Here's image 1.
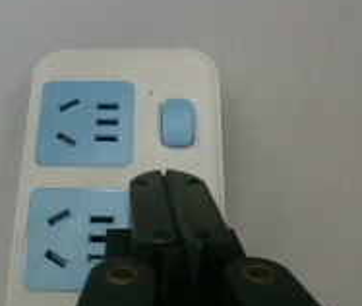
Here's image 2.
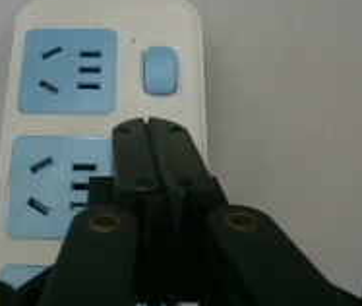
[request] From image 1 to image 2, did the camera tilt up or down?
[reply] Down
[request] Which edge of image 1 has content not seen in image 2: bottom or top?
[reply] Top
